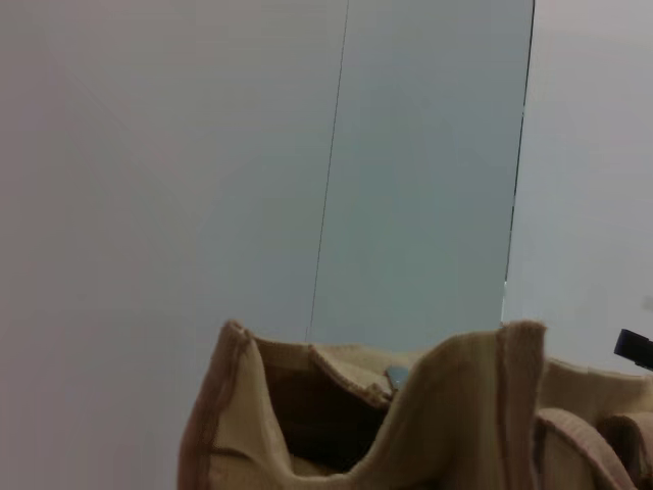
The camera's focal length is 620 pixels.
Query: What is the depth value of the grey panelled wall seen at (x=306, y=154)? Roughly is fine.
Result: 0.63 m
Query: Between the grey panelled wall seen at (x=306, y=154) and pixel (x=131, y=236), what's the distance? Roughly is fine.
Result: 0.21 m
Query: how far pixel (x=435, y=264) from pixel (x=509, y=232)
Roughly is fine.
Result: 0.19 m
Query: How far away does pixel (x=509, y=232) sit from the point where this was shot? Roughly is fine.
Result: 0.93 m
